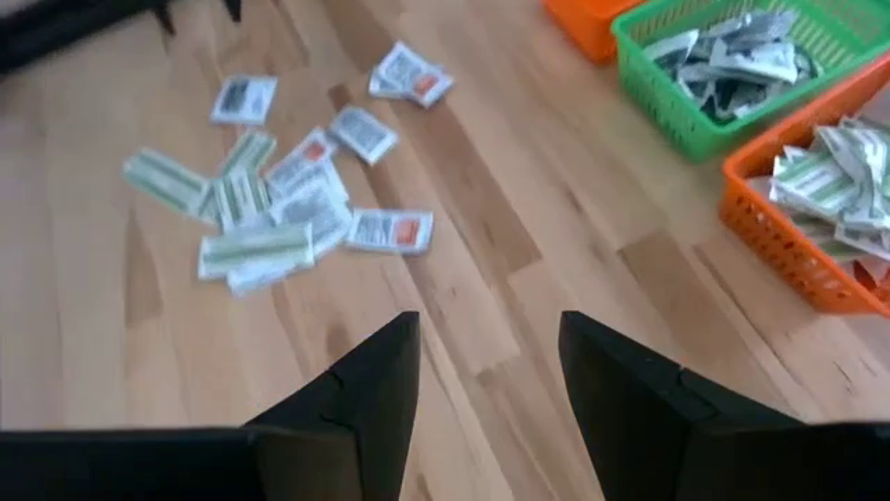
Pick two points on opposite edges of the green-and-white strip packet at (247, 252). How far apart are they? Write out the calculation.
Real size ≈ 9.1 cm
Edge pixels: (198, 259), (312, 244)
Apparent size = √((312 - 198)² + (259 - 244)²) = 115 px
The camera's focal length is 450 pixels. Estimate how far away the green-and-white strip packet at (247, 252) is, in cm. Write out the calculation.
Depth = focal length × real size / apparent size = 450 × 9.1 / 115 = 35.6 cm
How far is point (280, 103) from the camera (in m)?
0.402
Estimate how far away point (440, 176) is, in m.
0.348
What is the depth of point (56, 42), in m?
0.466
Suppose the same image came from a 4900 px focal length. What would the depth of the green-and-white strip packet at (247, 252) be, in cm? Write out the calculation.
Depth = focal length × real size / apparent size = 4900 × 9.1 / 115 = 387.7 cm
